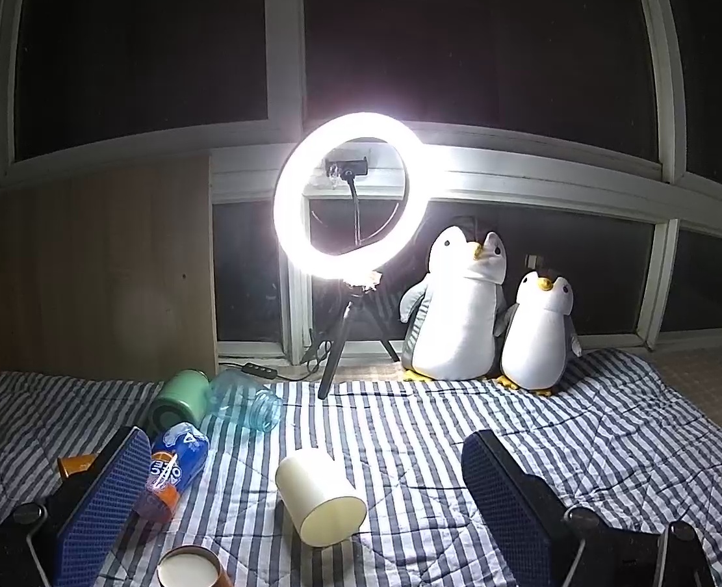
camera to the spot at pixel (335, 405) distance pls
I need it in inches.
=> Roughly 25.4 inches
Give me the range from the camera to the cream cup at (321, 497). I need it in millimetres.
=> Roughly 363 millimetres
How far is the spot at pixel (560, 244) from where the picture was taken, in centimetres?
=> Roughly 83.2 centimetres
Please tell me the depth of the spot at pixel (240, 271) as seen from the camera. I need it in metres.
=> Roughly 0.802 metres
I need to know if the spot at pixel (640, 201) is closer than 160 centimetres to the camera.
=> Yes
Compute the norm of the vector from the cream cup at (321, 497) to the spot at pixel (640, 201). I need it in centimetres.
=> Roughly 91.4 centimetres
